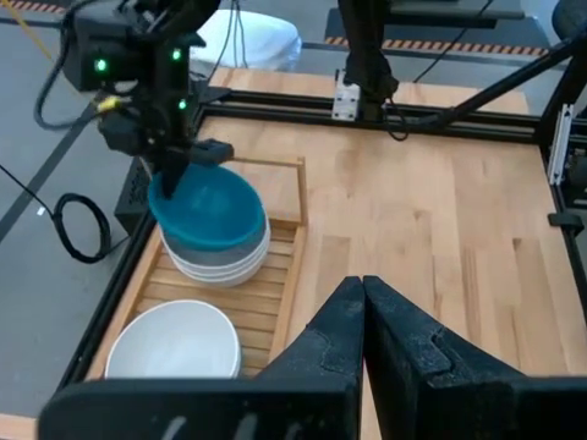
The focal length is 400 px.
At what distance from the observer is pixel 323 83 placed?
936mm

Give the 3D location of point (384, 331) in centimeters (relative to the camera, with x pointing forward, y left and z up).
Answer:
(7.5, -1.8, -2.2)

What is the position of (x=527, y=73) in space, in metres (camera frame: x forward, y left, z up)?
(0.710, -0.443, 0.277)

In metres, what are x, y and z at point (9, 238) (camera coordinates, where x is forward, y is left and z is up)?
(1.770, 1.196, -0.081)

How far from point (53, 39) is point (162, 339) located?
9.344 feet

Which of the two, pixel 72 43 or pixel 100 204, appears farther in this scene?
pixel 100 204

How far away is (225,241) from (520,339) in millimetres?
457

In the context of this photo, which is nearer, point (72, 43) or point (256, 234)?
point (72, 43)

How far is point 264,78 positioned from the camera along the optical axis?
958 millimetres

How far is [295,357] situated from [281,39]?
1.595 metres

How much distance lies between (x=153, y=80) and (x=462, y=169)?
59.0 cm

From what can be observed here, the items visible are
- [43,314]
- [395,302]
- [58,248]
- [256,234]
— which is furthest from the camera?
[58,248]

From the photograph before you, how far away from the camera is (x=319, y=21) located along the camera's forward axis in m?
2.714

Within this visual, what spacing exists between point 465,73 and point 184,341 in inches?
84.40

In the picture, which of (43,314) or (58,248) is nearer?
(43,314)

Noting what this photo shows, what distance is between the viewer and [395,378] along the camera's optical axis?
0.228ft

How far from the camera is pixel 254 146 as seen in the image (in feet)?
2.749

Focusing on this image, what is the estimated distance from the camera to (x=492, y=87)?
0.759 meters

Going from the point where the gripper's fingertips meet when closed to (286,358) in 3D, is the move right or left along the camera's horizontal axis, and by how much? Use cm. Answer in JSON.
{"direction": "left", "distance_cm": 2.1}

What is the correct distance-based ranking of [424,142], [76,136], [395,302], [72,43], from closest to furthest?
[395,302]
[72,43]
[424,142]
[76,136]

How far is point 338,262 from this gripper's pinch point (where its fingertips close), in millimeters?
557

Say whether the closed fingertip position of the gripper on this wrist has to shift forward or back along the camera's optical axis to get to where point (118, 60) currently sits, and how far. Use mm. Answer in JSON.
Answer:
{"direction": "forward", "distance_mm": 325}

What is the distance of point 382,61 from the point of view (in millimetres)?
730

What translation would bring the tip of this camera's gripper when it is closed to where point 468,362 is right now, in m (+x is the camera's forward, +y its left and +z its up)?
(-0.050, -0.007, -0.001)

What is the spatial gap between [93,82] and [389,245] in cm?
48.4

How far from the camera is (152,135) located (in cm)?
48.4

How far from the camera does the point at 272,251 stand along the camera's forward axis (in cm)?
67.2
